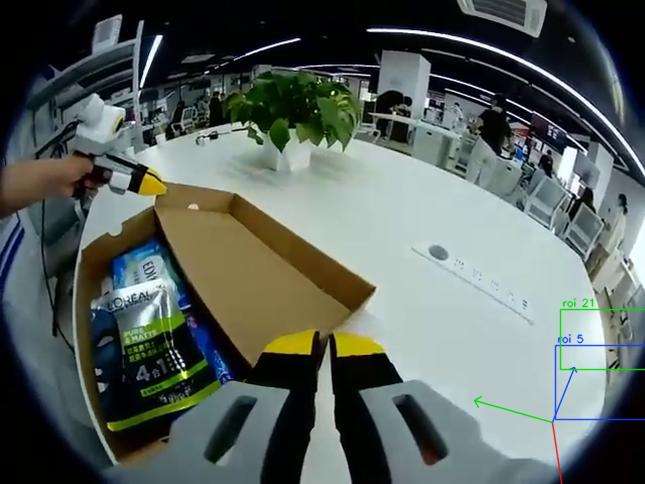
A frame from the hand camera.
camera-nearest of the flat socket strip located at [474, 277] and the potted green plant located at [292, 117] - the flat socket strip
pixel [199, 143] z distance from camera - 33.8in
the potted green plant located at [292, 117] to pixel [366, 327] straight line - 17.9in
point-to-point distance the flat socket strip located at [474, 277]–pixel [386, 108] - 201.6in
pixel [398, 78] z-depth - 152.8in
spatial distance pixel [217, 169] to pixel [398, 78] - 213.5in
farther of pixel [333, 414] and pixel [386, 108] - pixel [386, 108]
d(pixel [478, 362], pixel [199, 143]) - 48.8in
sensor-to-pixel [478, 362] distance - 7.1in
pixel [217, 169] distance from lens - 23.0in
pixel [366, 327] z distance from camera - 9.1in
